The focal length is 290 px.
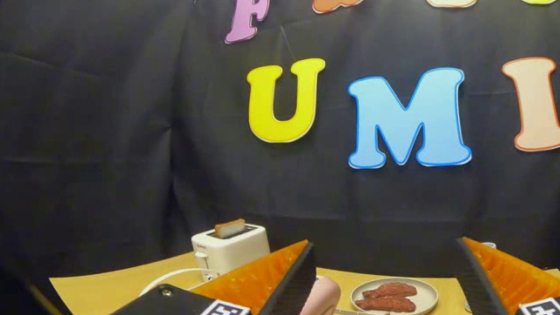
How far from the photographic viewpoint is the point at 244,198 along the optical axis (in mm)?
1022

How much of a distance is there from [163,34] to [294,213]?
102.7cm

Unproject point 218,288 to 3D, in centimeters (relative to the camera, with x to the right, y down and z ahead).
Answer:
(-3.1, 6.2, 10.8)

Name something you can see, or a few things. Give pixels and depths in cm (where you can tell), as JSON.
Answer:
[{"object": "yellow table", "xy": [102, 294]}, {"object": "beige plate", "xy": [428, 302], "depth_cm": 49.3}, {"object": "white toaster", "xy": [230, 249], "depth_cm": 66.5}]

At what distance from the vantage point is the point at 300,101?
92.3cm

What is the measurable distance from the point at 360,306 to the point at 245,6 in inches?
51.20

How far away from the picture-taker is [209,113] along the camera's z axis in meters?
1.129

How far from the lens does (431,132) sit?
681 mm

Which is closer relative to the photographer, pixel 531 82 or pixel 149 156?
pixel 531 82

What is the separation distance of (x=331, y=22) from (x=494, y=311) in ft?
3.374

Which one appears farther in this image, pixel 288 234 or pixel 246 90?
pixel 246 90

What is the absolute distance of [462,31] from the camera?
63.0 centimetres

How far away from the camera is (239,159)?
40.78 inches

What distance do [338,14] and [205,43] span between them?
639 mm

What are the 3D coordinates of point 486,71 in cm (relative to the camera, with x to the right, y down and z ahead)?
(54.5, -27.0, 59.2)

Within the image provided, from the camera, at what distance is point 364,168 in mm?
793

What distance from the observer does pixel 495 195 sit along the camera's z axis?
0.575 m

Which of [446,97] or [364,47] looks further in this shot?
[364,47]
